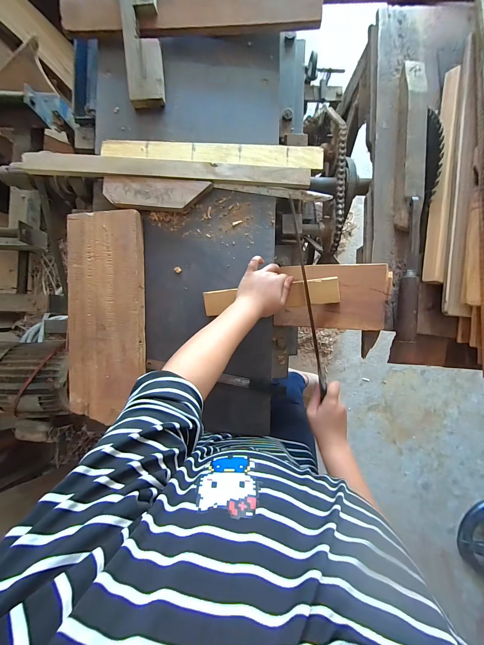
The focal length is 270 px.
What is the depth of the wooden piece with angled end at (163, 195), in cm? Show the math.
Opposite edges: (102, 183), (210, 190)
Physical size ≈ 22.6 cm
Size in pixels = √((210 − 102)² + (190 − 183)²) = 108 px
Distance = focal length × physical size / size in pixels = 270 × 22.6 / 108 = 56.5 cm
